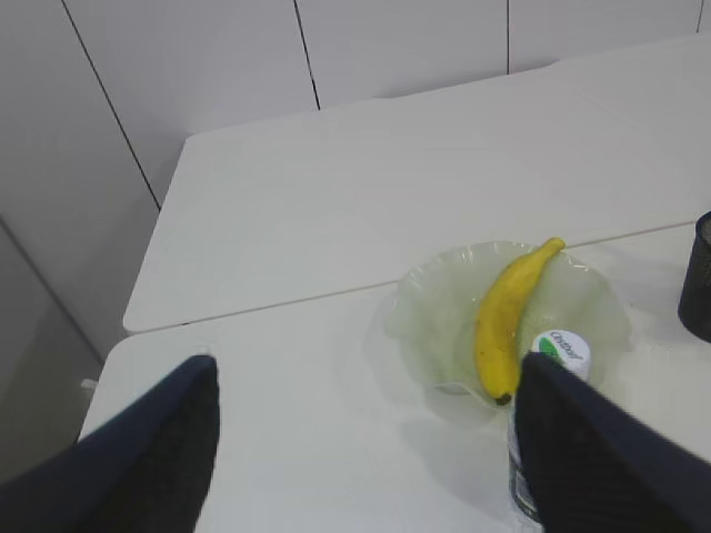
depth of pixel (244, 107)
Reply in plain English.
The distance from the camera to pixel (244, 107) is 113.0 centimetres.
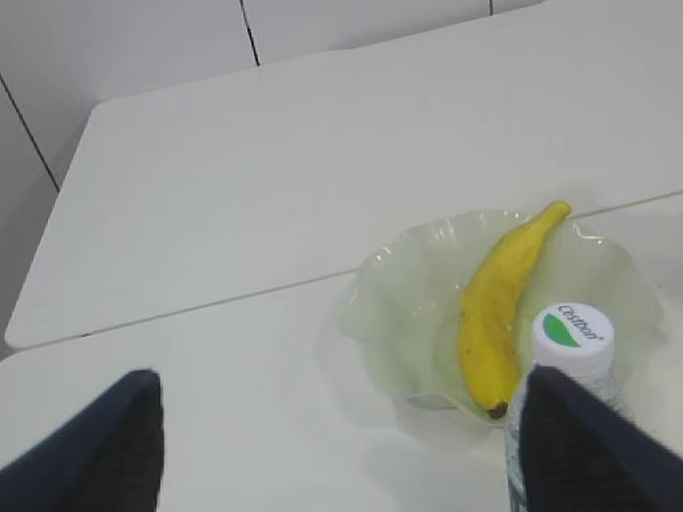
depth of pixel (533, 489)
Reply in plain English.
The distance from the camera to pixel (533, 489) is 11.3 centimetres.
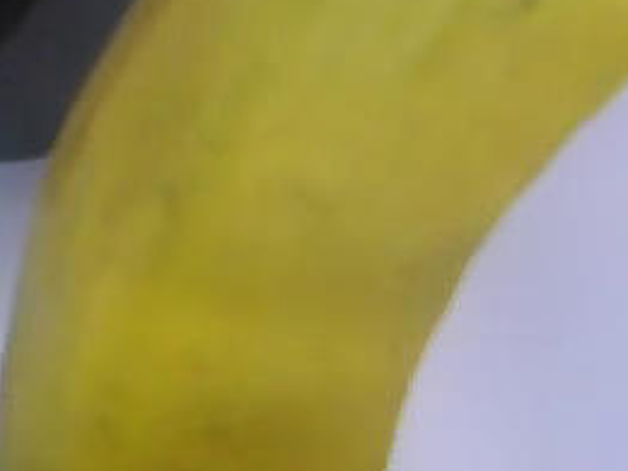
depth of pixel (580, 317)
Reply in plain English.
The distance from the camera to pixel (580, 317) is 24.9 centimetres.
